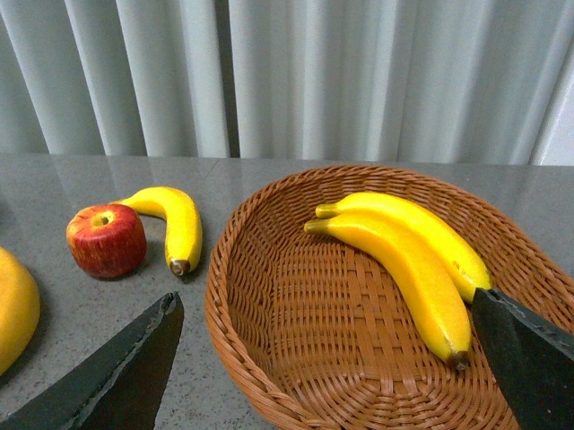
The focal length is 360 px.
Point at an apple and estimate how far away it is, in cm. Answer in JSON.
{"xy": [104, 233], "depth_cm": 33.1}
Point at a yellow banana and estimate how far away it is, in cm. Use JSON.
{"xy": [465, 266], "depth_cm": 30.0}
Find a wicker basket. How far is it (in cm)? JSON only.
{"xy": [309, 322], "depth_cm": 28.9}
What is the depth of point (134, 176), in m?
0.583
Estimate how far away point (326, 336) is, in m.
0.277
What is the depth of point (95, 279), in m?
0.354
